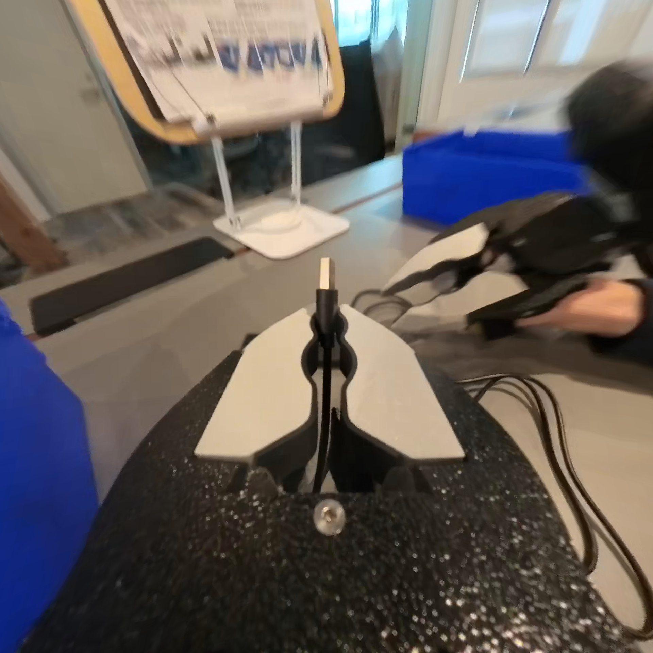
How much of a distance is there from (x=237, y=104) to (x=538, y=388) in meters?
0.459

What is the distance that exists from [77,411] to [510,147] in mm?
713

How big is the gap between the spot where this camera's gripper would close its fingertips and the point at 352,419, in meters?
0.080

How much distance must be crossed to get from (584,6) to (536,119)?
11.145 ft

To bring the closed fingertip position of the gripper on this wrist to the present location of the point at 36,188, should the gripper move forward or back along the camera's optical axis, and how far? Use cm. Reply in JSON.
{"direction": "forward", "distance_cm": 244.5}

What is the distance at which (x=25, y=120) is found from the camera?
92.93 inches

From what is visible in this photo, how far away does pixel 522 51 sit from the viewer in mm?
2934

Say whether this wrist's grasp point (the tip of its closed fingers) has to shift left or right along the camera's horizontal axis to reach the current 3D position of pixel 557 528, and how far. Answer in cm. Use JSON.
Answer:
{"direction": "right", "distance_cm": 4.3}

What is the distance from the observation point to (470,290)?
199 mm

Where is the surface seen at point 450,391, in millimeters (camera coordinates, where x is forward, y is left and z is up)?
(81, -36, -19)

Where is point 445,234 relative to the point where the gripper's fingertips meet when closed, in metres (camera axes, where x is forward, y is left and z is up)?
(0.086, -0.099, 0.068)

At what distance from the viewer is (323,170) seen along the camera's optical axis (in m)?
1.026

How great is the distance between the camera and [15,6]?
208.3 cm

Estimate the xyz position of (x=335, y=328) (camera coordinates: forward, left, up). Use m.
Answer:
(0.122, -0.004, -0.001)

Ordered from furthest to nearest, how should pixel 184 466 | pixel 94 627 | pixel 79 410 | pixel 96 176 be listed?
pixel 96 176, pixel 79 410, pixel 184 466, pixel 94 627

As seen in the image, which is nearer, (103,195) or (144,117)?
(144,117)

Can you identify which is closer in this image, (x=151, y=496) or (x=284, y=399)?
(x=151, y=496)

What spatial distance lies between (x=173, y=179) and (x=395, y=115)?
3029mm

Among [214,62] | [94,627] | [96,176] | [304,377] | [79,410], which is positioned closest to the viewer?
[94,627]

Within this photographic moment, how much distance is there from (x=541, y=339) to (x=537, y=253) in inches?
4.52

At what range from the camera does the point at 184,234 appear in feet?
1.627

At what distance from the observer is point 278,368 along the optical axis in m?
0.089

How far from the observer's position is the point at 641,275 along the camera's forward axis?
319 mm

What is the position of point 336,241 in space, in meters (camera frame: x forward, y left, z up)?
(0.438, -0.017, 0.136)

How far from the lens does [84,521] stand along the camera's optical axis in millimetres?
149

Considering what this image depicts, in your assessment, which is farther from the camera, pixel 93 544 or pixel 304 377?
pixel 304 377

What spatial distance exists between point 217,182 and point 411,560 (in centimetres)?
369.2
